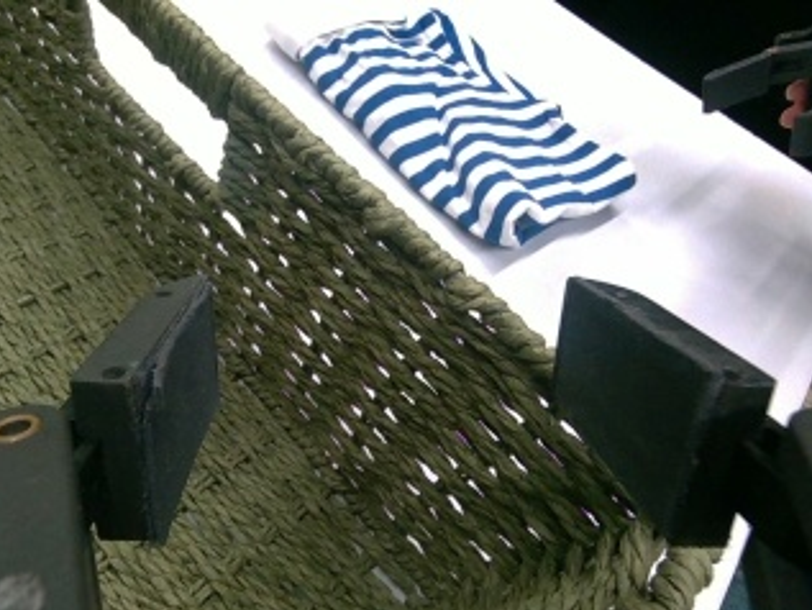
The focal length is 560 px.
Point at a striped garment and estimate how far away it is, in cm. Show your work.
Pixel: (482, 147)
Endpoints: (341, 31), (573, 217)
Apparent size = √((573 − 341)² + (217 − 31)²) = 297 px
Physical size ≈ 18.7 cm
Distance = focal length × physical size / apparent size = 560 × 18.7 / 297 = 35.3 cm
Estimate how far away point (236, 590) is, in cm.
17.8
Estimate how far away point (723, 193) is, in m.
0.43
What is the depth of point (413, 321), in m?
0.14
